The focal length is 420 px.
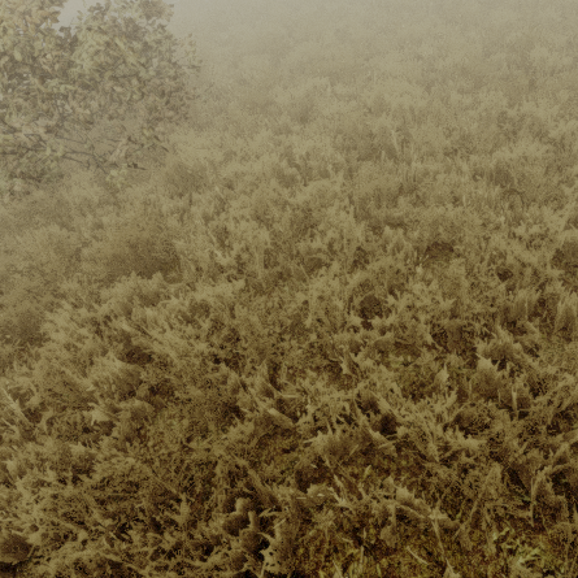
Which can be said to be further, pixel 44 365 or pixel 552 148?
pixel 552 148

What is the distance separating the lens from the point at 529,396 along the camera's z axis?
2.79m

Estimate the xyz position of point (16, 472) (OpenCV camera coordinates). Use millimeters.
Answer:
(-1912, 1266, 3254)

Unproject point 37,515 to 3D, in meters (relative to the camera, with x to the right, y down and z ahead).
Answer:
(-1.46, 1.30, 2.71)

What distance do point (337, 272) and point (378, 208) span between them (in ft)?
5.11

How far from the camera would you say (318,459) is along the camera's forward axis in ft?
10.1

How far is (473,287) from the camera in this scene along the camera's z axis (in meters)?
3.49

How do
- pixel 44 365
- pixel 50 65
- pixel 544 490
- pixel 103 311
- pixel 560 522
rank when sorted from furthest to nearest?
pixel 50 65 > pixel 103 311 > pixel 44 365 > pixel 544 490 > pixel 560 522

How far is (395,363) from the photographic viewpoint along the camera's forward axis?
344 cm

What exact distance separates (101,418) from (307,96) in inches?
255

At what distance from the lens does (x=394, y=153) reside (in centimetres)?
564

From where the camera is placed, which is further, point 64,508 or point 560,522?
point 64,508

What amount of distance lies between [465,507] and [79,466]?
274 centimetres

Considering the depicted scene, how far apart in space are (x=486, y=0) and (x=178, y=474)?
11836 mm

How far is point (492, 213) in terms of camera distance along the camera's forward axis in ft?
12.8

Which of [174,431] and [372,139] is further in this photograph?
[372,139]

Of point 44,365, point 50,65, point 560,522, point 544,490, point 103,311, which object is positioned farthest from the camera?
point 50,65

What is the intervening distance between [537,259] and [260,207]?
2850mm

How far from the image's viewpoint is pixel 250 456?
312 centimetres

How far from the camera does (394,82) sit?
5854 millimetres

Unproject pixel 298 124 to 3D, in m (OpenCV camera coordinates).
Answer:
(0.17, -2.74, 6.59)

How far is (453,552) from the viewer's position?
99.7 inches

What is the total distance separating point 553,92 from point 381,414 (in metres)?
4.96
